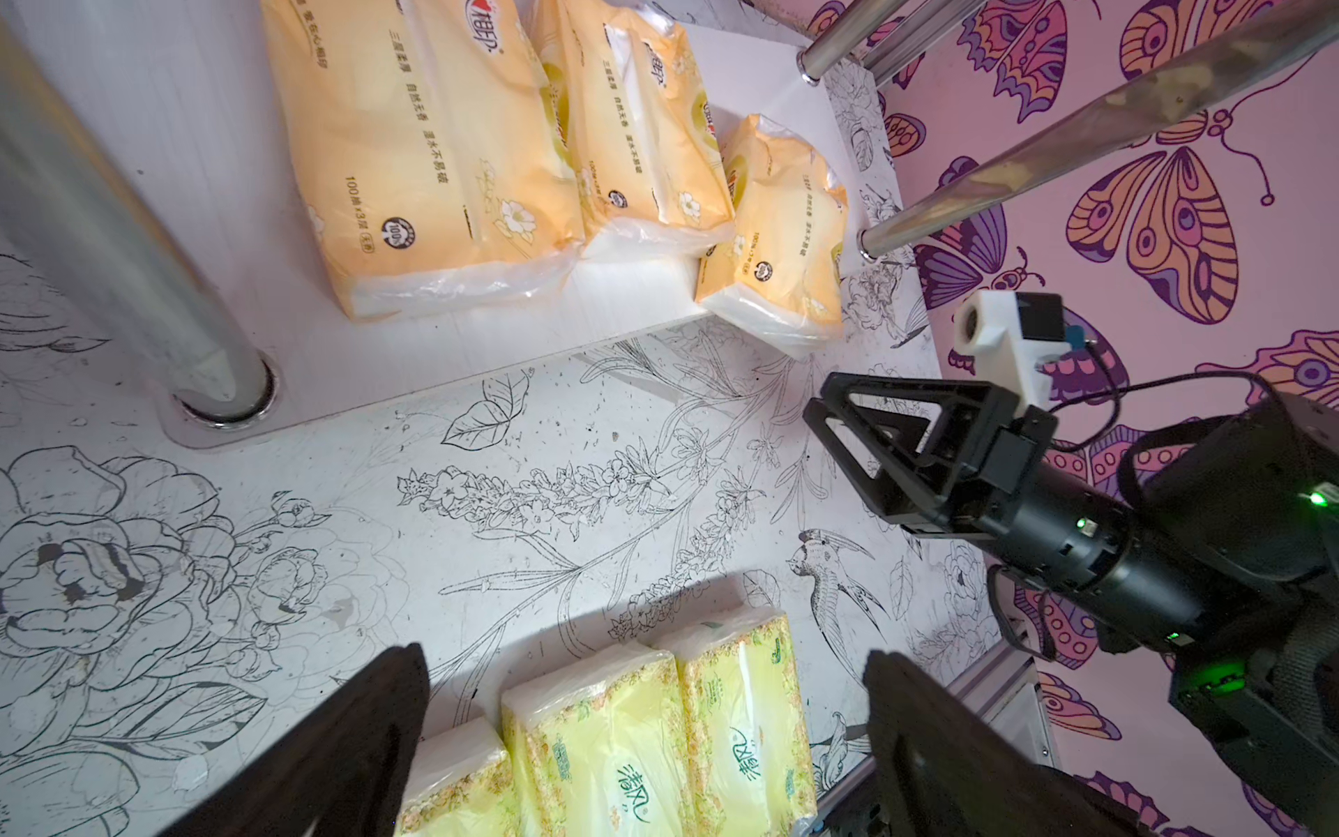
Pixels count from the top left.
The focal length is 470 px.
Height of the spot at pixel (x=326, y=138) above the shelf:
5 cm
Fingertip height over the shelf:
13 cm
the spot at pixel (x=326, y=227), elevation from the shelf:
4 cm
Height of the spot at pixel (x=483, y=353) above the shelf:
0 cm
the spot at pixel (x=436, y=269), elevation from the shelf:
4 cm
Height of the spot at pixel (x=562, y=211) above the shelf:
4 cm
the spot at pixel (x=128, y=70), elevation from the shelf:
0 cm
